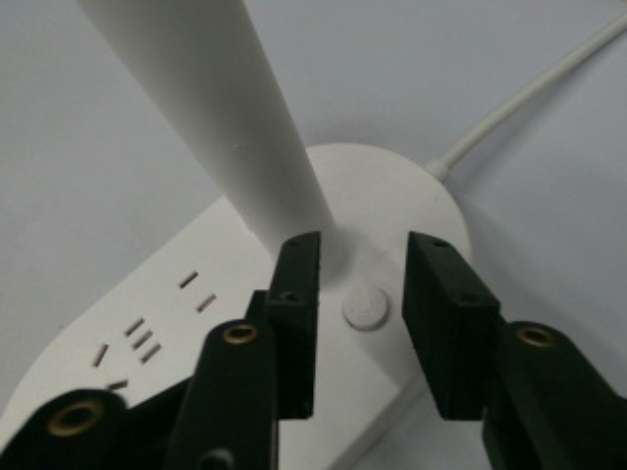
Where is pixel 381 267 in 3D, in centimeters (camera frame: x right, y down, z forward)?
(2.2, 1.0, 13.5)

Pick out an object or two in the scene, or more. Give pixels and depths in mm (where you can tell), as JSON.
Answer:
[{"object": "small round white button", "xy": [365, 306], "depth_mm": 128}, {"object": "white cord", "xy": [533, 93]}]

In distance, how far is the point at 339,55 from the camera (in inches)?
9.33

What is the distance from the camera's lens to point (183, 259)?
0.16m

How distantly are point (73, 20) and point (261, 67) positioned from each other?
35.4cm

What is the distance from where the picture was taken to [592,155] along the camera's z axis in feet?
0.55

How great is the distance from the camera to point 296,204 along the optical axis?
103mm

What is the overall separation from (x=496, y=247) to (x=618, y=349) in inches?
1.97

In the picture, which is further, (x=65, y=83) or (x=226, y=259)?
(x=65, y=83)

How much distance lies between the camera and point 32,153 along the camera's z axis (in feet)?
0.88

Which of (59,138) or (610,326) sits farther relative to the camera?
(59,138)

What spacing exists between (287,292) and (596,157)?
156 millimetres

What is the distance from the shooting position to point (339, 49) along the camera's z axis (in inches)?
9.43

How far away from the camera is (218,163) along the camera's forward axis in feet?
0.29

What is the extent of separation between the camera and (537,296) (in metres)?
0.15

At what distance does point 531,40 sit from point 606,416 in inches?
8.14

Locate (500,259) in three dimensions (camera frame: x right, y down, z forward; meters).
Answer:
(0.070, 0.009, 0.158)

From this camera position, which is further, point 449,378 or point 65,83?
point 65,83
